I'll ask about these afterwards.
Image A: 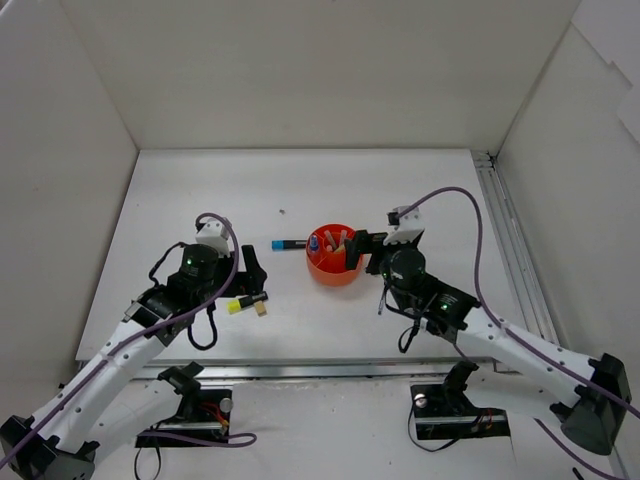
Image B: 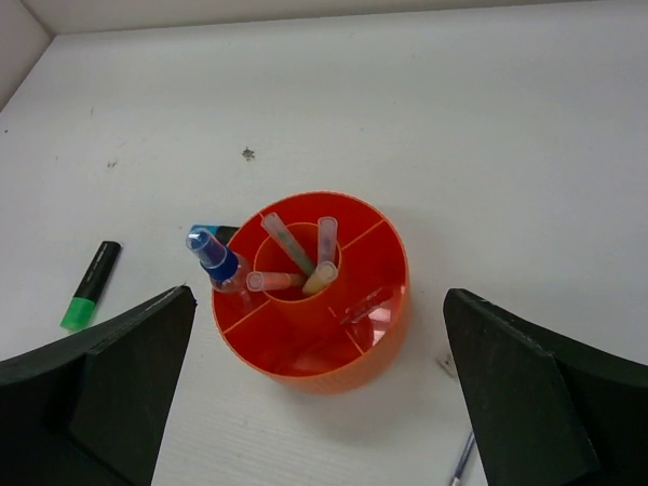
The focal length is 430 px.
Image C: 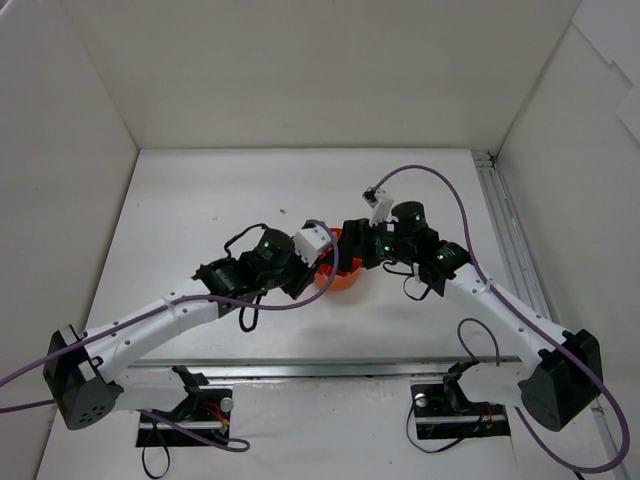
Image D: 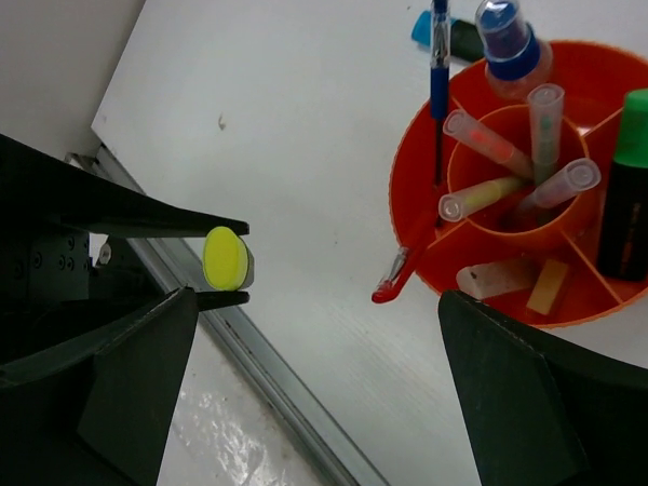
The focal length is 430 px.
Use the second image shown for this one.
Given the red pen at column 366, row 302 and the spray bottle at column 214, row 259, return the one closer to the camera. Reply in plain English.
The spray bottle is the nearer one.
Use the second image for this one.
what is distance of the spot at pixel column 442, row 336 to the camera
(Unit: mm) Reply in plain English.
It's roughly 361 millimetres from the lens.
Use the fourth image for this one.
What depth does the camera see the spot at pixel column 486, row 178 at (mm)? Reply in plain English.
That's 227 millimetres.
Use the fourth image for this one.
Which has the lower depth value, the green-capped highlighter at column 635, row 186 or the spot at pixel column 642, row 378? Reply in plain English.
The spot at pixel column 642, row 378 is closer.
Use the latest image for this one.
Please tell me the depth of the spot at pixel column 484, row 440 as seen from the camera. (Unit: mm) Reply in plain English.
That's 110 millimetres.
